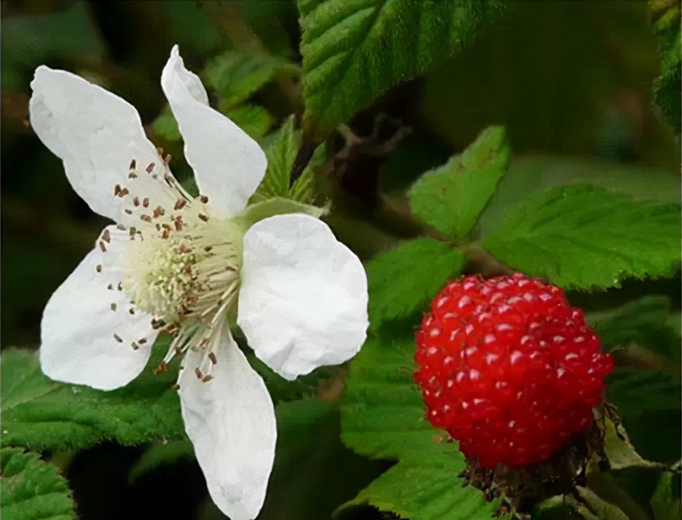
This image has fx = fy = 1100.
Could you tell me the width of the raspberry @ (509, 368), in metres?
roughly 0.02 metres
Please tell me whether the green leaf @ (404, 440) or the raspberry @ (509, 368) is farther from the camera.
the green leaf
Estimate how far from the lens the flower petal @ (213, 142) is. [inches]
roughly 4 inches
